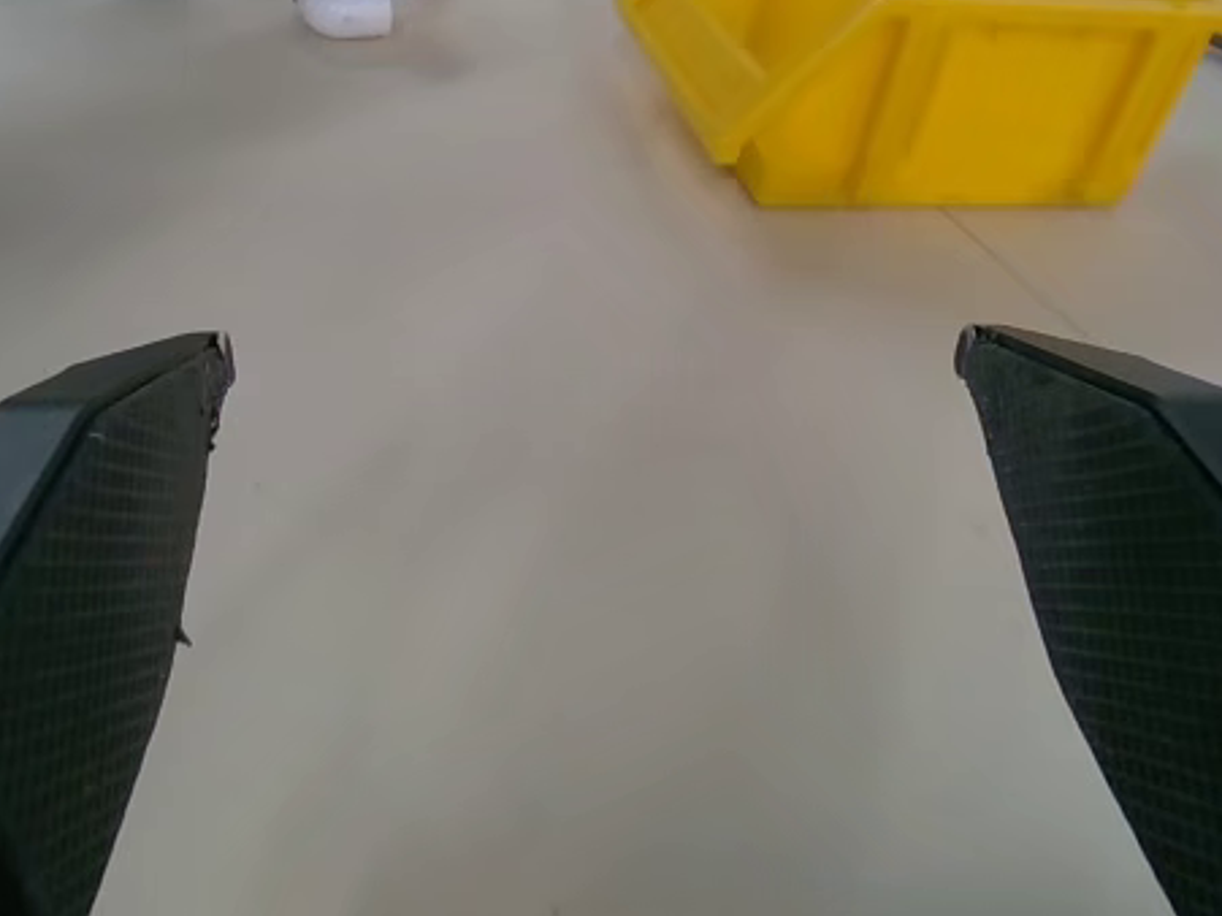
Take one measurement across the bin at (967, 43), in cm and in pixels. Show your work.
True size ≈ 19.0 cm
Opposite edges: (643, 43), (1207, 43)
Apparent size = 1207 − 643 = 564 px
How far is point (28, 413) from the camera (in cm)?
7.2
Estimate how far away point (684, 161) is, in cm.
39.7
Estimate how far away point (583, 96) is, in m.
0.43
